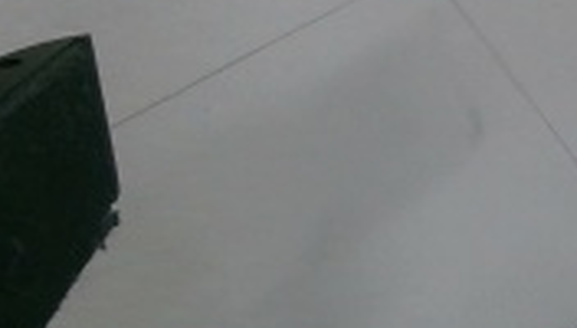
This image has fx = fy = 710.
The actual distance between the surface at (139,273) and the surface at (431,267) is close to 69 mm.
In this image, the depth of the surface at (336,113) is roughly 186 mm.
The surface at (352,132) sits 184 mm from the camera.
